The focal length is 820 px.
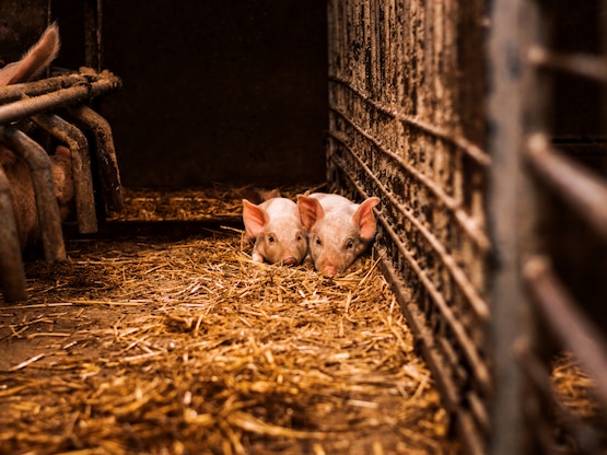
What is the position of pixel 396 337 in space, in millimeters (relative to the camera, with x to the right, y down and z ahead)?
(403, 476, 3567)

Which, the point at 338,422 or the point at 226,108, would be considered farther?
the point at 226,108

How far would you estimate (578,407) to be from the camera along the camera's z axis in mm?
2778

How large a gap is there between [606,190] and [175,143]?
6796 mm

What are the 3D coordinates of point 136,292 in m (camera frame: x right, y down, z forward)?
(-0.91, 0.35, 4.47)

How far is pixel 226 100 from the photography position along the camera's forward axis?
7.93 metres

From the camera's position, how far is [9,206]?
2.80m

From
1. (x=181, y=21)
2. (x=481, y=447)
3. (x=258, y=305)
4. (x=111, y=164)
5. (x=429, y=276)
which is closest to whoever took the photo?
(x=481, y=447)

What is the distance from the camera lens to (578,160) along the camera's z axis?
10.5 feet

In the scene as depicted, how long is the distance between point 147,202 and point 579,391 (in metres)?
5.07

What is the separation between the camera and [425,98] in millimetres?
3311

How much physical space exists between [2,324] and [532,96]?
2.93 meters

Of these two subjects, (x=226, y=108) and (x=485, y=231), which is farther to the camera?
(x=226, y=108)

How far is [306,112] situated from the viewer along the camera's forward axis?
798cm

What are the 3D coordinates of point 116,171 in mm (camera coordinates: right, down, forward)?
(-1134, -342, 4964)

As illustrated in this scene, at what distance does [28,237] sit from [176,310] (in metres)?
1.38

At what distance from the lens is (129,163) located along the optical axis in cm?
798

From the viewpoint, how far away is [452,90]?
279 centimetres

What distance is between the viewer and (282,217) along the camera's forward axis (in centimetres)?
517

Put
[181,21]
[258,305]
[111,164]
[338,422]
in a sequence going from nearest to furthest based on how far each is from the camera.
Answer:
[338,422] < [258,305] < [111,164] < [181,21]

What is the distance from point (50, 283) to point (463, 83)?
2.89 meters

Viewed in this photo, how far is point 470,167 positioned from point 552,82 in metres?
0.89

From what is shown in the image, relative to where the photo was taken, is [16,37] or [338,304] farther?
[16,37]
